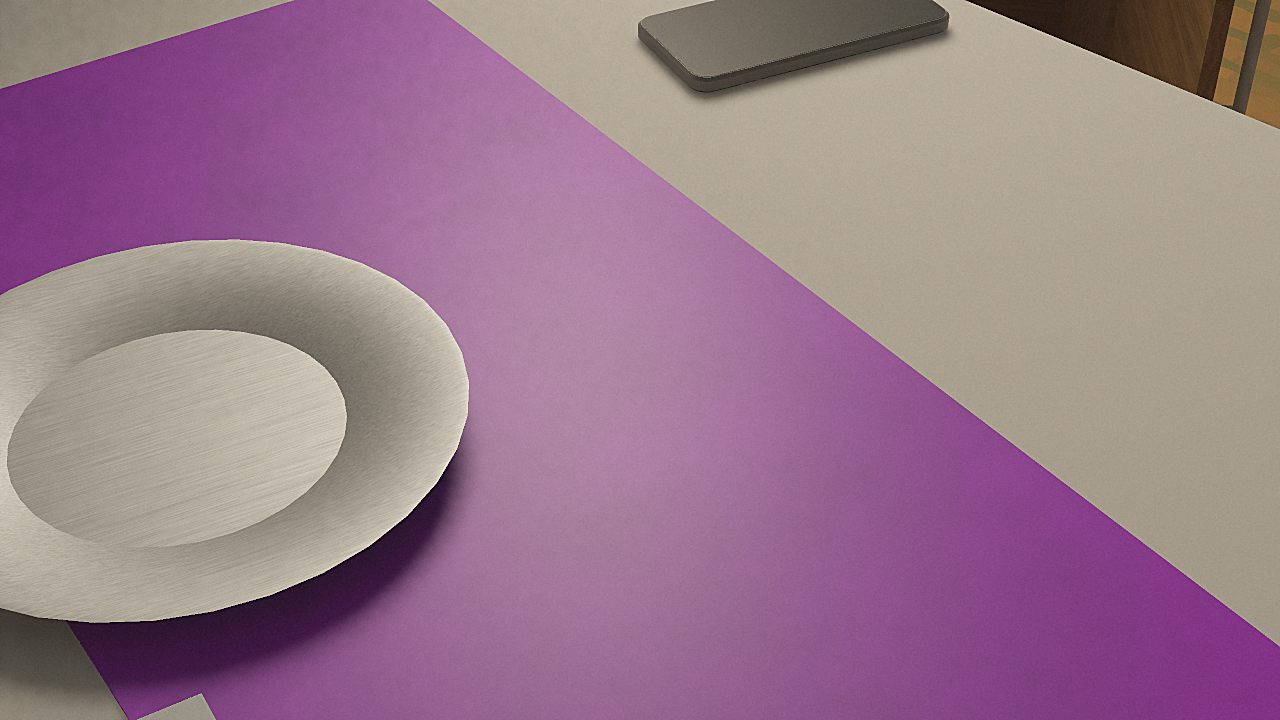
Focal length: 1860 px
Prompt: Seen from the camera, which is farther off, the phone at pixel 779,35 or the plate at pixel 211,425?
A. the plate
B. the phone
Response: B

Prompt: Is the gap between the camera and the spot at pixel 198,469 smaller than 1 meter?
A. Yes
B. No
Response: A

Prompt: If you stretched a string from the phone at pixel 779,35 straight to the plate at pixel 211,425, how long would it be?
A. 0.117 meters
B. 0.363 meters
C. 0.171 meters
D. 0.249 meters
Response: B

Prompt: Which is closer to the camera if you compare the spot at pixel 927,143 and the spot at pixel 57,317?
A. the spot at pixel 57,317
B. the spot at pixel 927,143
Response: A

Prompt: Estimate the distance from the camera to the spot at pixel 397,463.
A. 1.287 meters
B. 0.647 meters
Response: B

